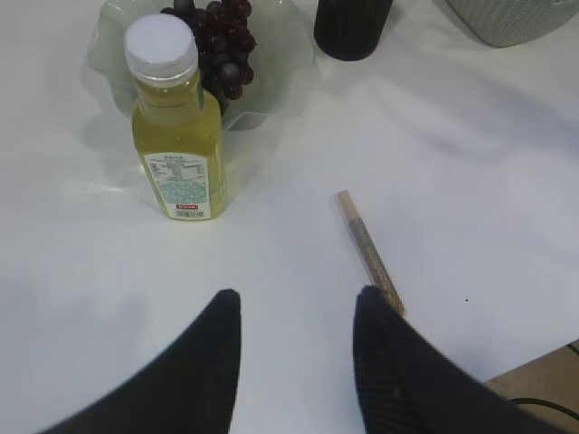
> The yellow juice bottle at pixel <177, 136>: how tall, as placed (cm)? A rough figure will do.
20 centimeters.
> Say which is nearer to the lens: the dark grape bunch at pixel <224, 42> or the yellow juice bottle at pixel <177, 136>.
The yellow juice bottle.
